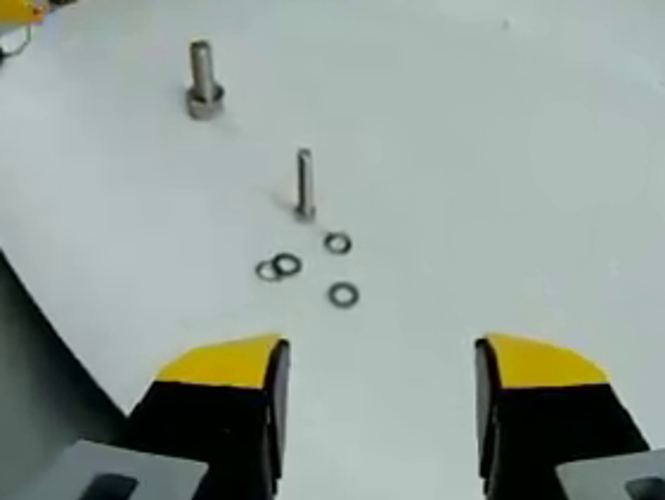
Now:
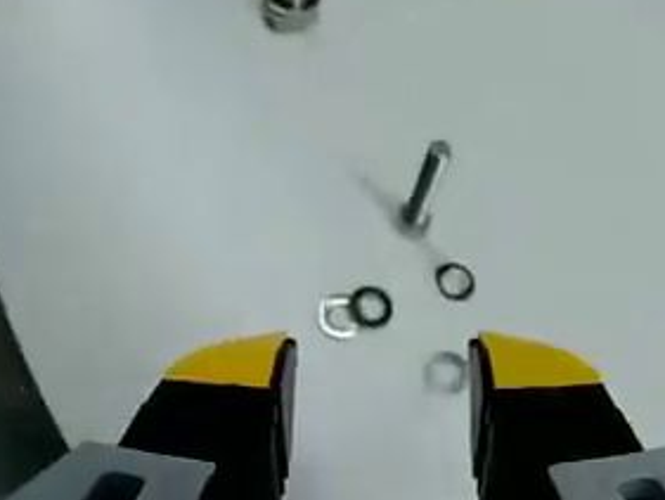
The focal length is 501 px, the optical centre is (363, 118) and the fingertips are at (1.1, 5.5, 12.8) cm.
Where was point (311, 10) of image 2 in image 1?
[218, 102]
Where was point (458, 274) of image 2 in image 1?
[340, 239]
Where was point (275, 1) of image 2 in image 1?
[195, 99]
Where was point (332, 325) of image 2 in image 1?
[262, 278]
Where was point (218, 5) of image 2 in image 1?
[151, 110]
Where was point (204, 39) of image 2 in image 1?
[148, 131]
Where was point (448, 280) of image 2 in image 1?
[334, 243]
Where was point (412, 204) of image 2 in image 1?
[301, 203]
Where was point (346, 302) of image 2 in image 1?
[269, 264]
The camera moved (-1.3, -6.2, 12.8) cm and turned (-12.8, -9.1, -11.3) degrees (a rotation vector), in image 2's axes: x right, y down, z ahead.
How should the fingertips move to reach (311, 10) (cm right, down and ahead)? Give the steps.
Same point in image 1: (218, 102)
Lens distortion: small
Corrected for the turn = (218, 102) rotated by (12.8, 9.1, 11.3) degrees = (314, -31)
Disparity in y = -31 - 10 = -41 px
Pixels from centre = -31 - 118 = -149 px
Depth = (focal length * move down - pixels from centre * move ahead) / disparity = (501 * (-6.2) - (-149) * 12.8) / (-41) = (-3106.2 - (-1907.2)) / (-41) = -1199 / (-41) = 29.2 cm
Right of the camera = (x - centre x) * depth / focal length = (311 - 363) * 29.2 / 501 = -3.0 cm
Down from the camera = (y - centre y) * depth / focal length = (10 - 118) * 29.2 / 501 = -6.3 cm
From the fingertips = (right, down, depth) - fingertips = (-3.0, -6.3, 29.2) - (1.1, 5.5, 12.8) = (-4.1, -11.8, 16.4) cm
Between the fingers? no
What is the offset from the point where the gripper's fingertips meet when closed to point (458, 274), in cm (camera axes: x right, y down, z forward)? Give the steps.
Same point in image 1: (340, 239)
Lens distortion: small
Corrected for the turn = (340, 239) rotated by (12.8, 9.1, 11.3) degrees = (407, 127)
Disparity in y = 127 - 274 = -147 px
Pixels from centre = 127 - 118 = 9 px
Depth = (focal length * move down - pixels from centre * move ahead) / disparity = (501 * (-6.2) - 9 * 12.8) / (-147) = (-3106.2 - 115.2) / (-147) = -3221.4 / (-147) = 21.9 cm
Right of the camera ≈ 4.4 cm
Down from the camera ≈ 7.2 cm
From the fingertips = (right, down, depth) - fingertips = (4.4, 7.2, 21.9) - (1.1, 5.5, 12.8) = (3.3, 1.7, 9.1) cm
Between the fingers? no
